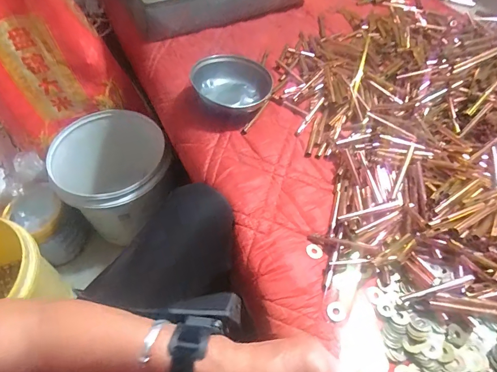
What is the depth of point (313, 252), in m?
0.447
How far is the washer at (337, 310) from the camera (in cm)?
40.7
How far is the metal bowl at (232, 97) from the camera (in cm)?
59.6
